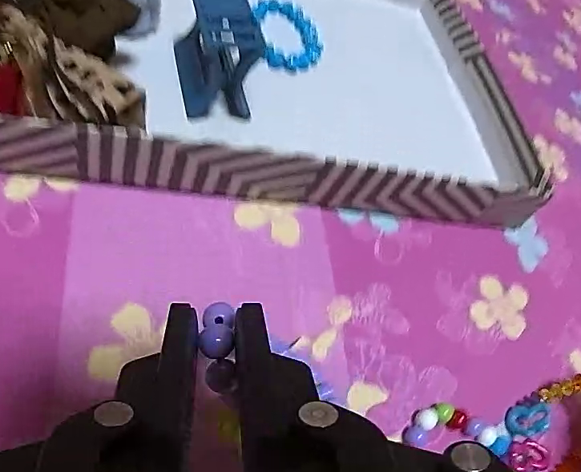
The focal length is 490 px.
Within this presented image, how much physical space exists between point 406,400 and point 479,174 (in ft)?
0.526

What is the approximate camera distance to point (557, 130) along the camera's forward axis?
37.3cm

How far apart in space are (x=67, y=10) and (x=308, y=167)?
135 mm

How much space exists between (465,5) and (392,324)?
1.242ft

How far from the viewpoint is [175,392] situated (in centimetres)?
8.2

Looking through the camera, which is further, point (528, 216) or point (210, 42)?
point (528, 216)

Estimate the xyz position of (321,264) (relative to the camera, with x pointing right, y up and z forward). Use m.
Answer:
(0.014, -0.013, 0.227)

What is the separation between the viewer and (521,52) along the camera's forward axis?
43.3cm

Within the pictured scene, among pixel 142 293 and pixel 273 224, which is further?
pixel 273 224

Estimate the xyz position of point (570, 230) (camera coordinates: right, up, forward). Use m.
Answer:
(0.198, 0.000, 0.308)

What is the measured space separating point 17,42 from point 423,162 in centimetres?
23.1

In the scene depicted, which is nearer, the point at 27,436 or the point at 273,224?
the point at 27,436

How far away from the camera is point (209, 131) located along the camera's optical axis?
243 mm

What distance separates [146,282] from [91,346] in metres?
0.035

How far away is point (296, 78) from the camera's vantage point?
0.940 ft

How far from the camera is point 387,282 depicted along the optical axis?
0.765ft

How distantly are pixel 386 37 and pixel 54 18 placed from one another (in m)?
0.246

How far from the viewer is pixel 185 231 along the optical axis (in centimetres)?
21.1

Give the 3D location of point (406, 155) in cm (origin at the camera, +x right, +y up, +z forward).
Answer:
(6.9, 4.6, 28.4)

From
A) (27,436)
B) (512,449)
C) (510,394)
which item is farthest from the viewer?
(510,394)

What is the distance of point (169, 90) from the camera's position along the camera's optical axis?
0.814 ft

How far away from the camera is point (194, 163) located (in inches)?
7.84

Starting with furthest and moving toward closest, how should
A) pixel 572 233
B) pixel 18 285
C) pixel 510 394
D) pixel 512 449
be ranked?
pixel 572 233 → pixel 510 394 → pixel 512 449 → pixel 18 285
